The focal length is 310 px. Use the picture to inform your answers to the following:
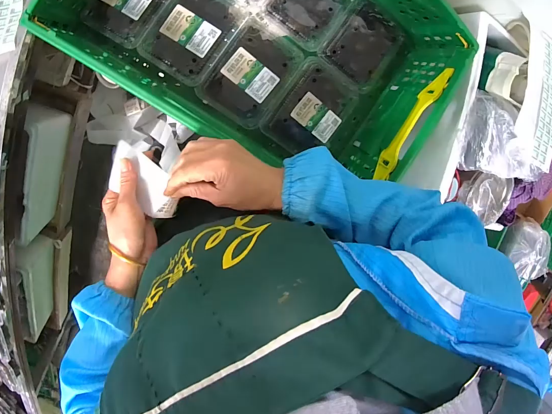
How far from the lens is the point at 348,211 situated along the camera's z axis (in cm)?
33.6

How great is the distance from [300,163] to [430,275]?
0.214 m

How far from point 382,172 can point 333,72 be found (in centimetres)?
20.6

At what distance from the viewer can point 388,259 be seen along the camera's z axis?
8.15 inches

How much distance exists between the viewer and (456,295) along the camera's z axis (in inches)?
5.43

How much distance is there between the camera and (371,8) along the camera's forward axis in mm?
499

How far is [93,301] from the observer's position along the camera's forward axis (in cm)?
29.9

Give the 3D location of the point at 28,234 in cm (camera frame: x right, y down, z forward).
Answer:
(-58.7, 8.6, 56.9)

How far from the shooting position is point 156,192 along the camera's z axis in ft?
1.142

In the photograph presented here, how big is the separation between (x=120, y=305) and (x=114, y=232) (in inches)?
3.39

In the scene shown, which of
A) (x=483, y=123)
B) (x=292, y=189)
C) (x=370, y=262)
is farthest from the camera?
(x=483, y=123)

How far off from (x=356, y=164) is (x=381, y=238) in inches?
11.22

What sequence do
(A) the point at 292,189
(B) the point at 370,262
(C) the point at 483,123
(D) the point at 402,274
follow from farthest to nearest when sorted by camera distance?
(C) the point at 483,123
(A) the point at 292,189
(B) the point at 370,262
(D) the point at 402,274

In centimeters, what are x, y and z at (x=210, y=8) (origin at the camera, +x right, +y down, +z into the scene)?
(-10.9, -33.9, 44.6)

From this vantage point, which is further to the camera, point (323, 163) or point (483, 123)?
point (483, 123)

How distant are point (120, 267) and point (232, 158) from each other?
0.591 ft

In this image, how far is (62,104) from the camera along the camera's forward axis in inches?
25.19

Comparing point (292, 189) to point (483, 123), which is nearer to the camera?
point (292, 189)

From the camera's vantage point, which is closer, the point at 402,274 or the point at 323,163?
the point at 402,274

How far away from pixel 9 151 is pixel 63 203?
15.91 inches

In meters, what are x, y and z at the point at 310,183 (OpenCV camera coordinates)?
(0.037, -0.024, 0.330)

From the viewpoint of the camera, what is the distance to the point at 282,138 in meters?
0.557

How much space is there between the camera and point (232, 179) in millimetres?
313
